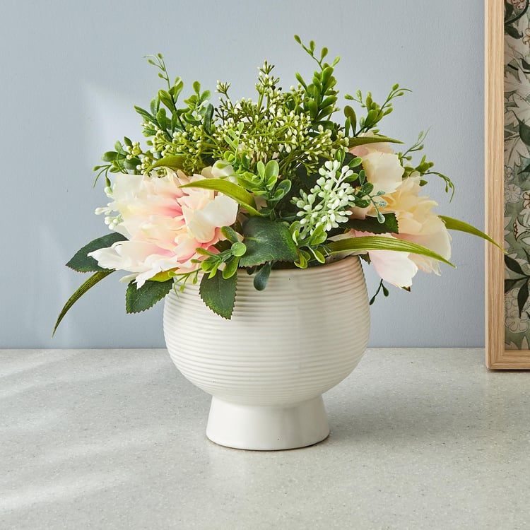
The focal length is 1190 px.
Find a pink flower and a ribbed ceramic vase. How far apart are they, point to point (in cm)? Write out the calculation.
Pink flower: at (162, 222), depth ~ 83.8 cm
Ribbed ceramic vase: at (271, 352), depth ~ 85.9 cm
Gap across the image ~ 12.0 cm
Depth gap = 85.9 - 83.8 = 2.1 cm
Straight-line distance = sqrt(gap across the image**2 + depth gap**2) = sqrt(12.0**2 + 2.1**2) = 12.2 cm
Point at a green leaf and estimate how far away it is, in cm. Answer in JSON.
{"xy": [383, 245], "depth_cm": 83.2}
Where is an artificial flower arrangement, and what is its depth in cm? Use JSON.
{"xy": [260, 191], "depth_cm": 82.5}
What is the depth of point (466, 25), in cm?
115.5
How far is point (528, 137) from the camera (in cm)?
111.1
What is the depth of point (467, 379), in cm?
110.3
